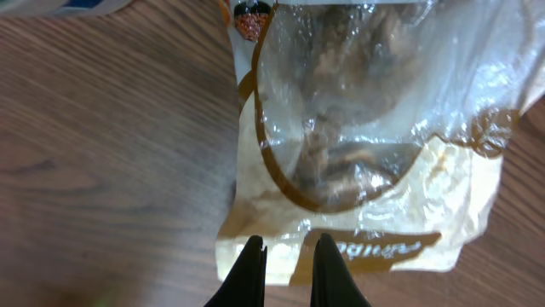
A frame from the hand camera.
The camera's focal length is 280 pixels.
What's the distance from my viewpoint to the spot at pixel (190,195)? 16.7 centimetres
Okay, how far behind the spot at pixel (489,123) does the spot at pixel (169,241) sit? 6.5 centimetres
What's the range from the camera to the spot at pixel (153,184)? 16.4 centimetres
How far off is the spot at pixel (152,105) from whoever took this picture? 14.3 centimetres
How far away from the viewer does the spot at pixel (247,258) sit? 7.3 centimetres
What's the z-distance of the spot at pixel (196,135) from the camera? 14.9 centimetres
